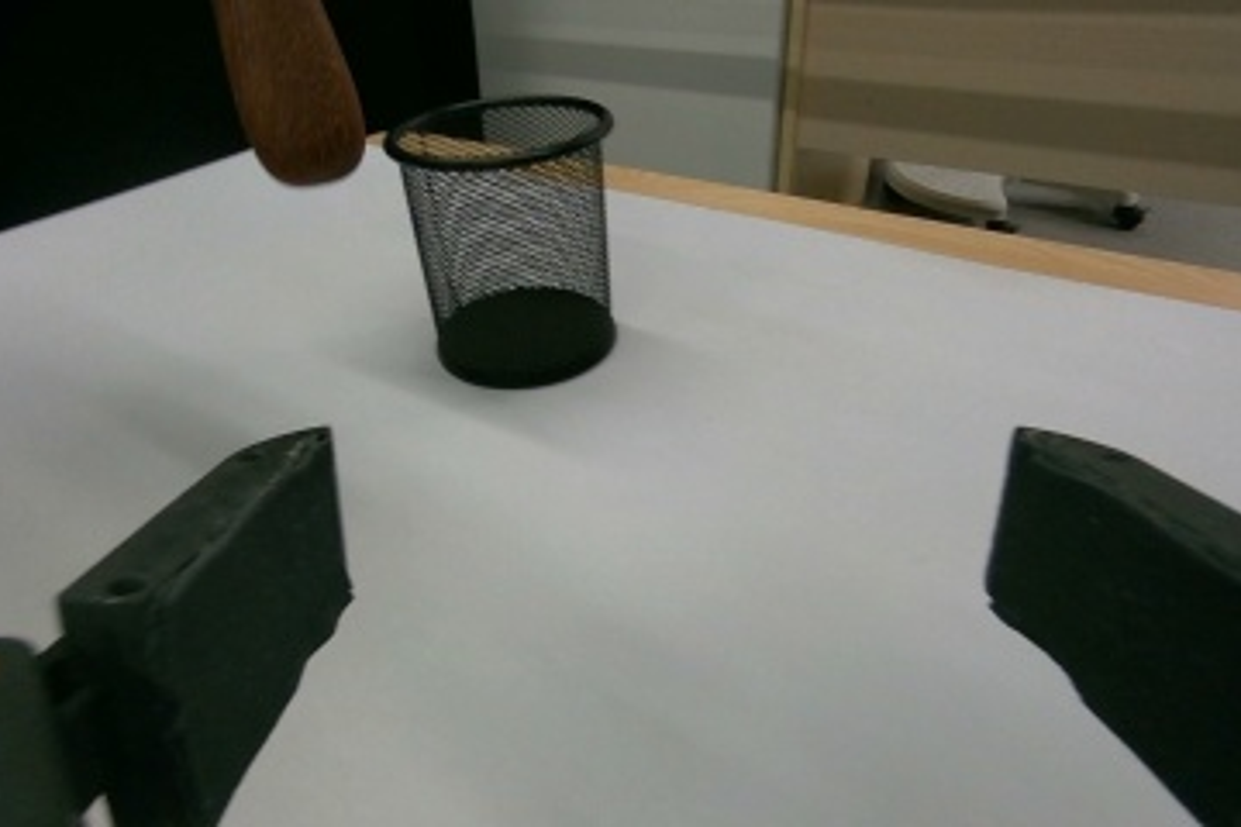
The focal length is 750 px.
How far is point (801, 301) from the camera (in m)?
0.369
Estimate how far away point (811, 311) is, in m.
0.360
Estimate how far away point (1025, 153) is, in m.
1.274
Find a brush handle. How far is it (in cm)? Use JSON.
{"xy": [298, 101], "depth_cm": 18.2}
